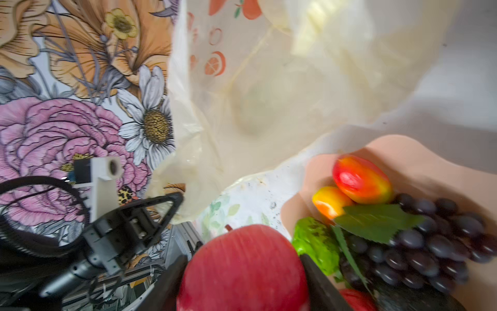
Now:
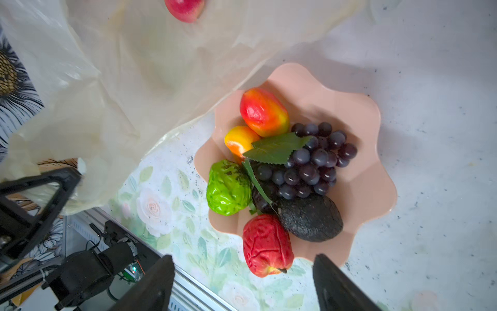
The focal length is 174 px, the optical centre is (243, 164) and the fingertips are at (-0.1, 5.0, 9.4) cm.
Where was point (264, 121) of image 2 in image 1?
[360, 189]
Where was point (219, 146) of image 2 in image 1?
[305, 202]
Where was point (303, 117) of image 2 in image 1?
[411, 187]
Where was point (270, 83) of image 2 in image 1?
[368, 150]
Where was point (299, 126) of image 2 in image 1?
[406, 198]
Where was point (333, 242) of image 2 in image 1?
out of view
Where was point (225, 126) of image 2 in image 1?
[314, 184]
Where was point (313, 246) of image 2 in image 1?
out of view
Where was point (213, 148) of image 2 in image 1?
[300, 203]
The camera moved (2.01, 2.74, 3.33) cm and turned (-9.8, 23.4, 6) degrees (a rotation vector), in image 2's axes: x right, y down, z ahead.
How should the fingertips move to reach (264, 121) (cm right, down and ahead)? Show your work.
Match in image 1: (360, 189)
Lens distortion: small, but non-square pixels can throw off triangulation
Depth by eye ≈ 21.5 cm
Right of the camera ≈ 2.6 cm
Down from the camera ≈ -4.9 cm
Offset = (right, down, depth) − fingertips = (2.6, -4.9, 21.5) − (-0.1, 5.0, 9.4) = (2.7, -9.9, 12.1) cm
Between the fingers? no
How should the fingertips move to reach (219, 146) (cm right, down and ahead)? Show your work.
Match in image 1: (305, 202)
Lens distortion: small, but non-square pixels can throw off triangulation
Depth by eye ≈ 27.3 cm
Right of the camera ≈ -3.8 cm
Down from the camera ≈ -2.6 cm
Offset = (right, down, depth) − fingertips = (-3.8, -2.6, 27.3) − (-0.1, 5.0, 9.4) = (-3.7, -7.6, 17.9) cm
Between the fingers? no
